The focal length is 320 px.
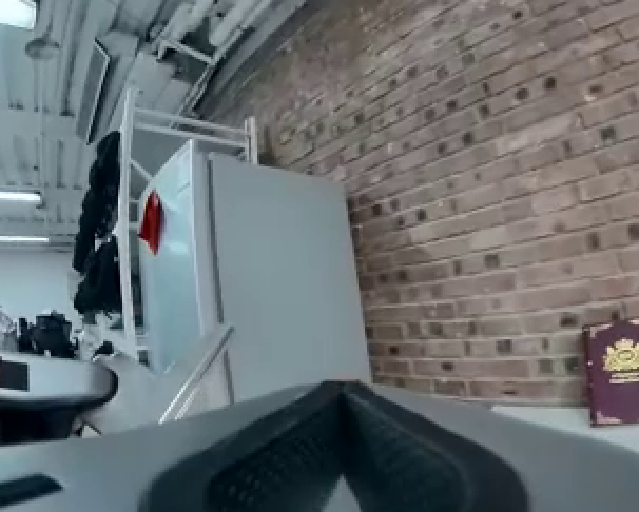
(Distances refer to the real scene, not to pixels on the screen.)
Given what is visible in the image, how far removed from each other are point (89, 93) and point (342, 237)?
7.421 ft

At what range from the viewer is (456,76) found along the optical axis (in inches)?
32.27

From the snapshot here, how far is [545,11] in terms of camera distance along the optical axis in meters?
0.60

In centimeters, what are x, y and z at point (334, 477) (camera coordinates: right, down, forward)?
(0.4, 7.9, 10.3)

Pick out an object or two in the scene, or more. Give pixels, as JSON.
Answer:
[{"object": "panel", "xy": [192, 378]}]

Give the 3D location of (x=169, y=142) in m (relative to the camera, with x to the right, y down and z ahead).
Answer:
(-0.670, -0.492, 1.298)

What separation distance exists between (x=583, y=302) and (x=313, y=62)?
1.37 metres

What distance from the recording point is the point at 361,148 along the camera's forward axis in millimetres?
1105

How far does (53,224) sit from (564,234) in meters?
5.92

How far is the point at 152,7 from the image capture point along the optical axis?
62.01 inches

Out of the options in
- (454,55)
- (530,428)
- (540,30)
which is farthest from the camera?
(454,55)

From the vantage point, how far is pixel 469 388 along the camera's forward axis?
2.745 feet

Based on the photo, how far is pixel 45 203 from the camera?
3813mm

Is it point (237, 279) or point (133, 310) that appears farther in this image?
point (133, 310)

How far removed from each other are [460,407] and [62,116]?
3.77 metres

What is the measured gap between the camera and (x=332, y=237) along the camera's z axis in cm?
99.5

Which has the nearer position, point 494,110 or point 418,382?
point 494,110

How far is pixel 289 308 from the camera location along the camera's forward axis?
32.89 inches
